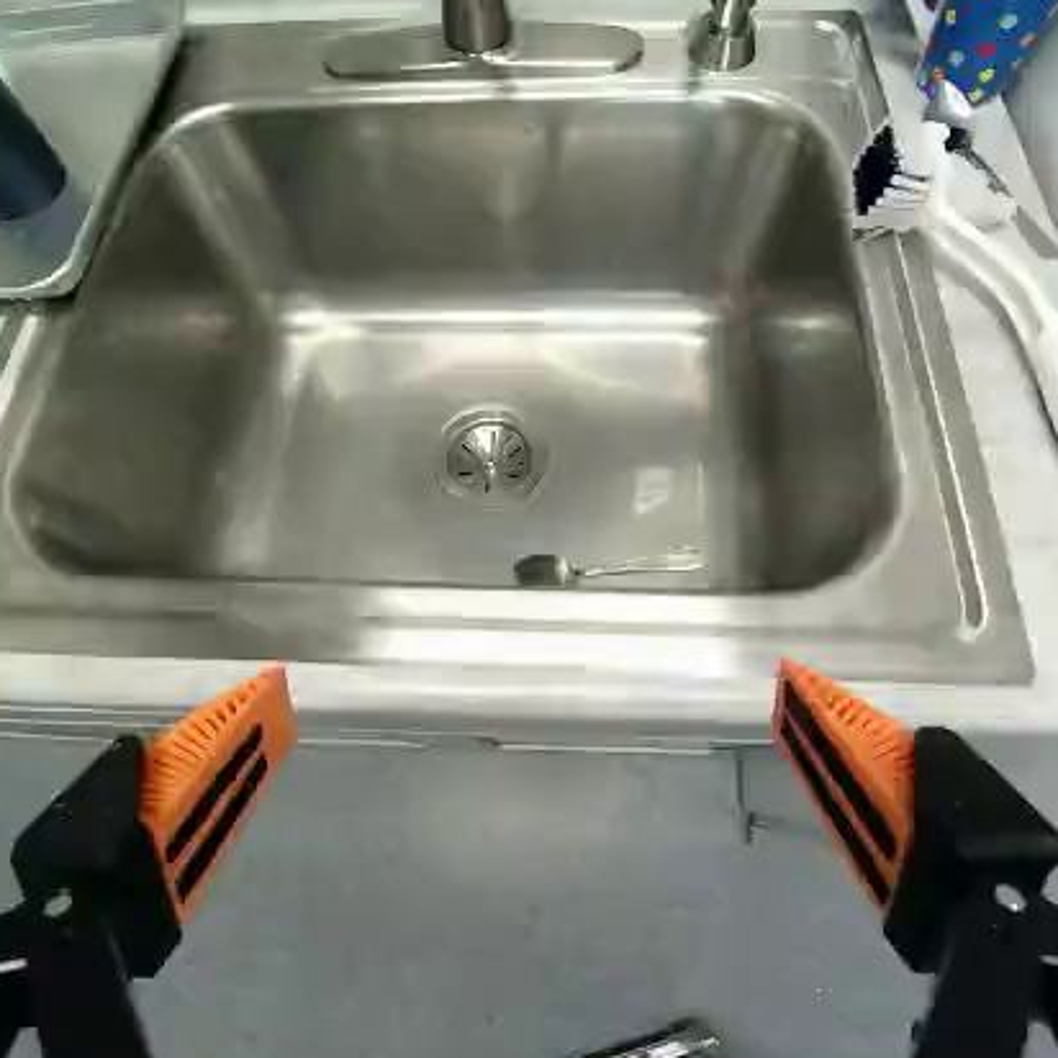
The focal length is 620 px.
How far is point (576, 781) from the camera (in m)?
1.10
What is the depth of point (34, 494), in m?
0.38
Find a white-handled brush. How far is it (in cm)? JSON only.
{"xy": [900, 186], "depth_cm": 37.0}
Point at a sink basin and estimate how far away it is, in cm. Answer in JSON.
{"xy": [391, 340], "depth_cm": 65.5}
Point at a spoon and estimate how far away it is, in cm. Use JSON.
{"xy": [689, 563], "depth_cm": 55.7}
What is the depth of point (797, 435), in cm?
47.6
